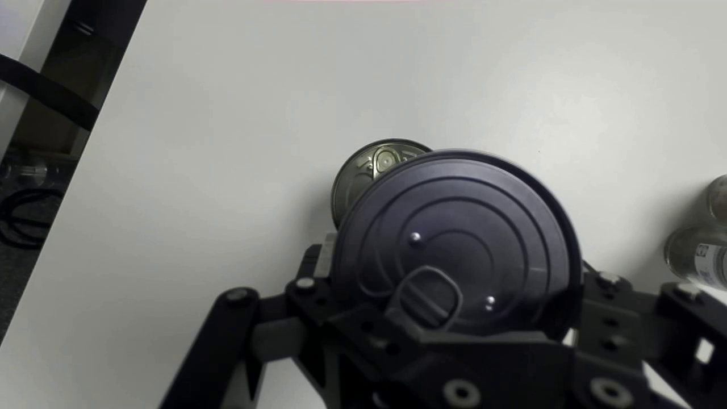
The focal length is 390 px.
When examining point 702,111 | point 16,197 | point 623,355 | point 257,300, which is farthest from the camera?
point 16,197

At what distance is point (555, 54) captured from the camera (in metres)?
0.32

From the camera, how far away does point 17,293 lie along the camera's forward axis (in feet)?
3.82

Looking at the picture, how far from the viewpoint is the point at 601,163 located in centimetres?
31.3

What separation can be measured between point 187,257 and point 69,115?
18.0 centimetres

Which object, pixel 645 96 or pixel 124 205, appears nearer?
pixel 645 96

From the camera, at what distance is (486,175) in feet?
0.44

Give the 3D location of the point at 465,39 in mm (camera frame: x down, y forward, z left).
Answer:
(-137, 324, -90)

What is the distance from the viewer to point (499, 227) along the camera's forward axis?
0.13m

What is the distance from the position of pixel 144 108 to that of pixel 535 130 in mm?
341

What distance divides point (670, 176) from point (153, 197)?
43.4 cm

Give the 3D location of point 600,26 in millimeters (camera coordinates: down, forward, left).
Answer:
(-142, 312, -195)

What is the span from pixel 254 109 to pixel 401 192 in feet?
0.80

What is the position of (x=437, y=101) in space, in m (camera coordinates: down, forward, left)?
(-0.086, 0.326, -0.067)

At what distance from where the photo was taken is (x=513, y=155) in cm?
32.0

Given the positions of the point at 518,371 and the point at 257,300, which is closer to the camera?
the point at 518,371

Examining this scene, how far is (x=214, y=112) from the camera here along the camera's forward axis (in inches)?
13.61

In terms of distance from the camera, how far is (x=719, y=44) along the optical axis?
0.996ft

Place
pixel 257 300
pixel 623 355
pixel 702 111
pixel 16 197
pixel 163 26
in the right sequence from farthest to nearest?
pixel 16 197, pixel 163 26, pixel 702 111, pixel 257 300, pixel 623 355

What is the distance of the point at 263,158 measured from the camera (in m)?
0.34

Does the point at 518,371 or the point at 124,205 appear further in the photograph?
the point at 124,205

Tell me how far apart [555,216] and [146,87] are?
356 mm

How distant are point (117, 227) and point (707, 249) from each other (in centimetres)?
46.6
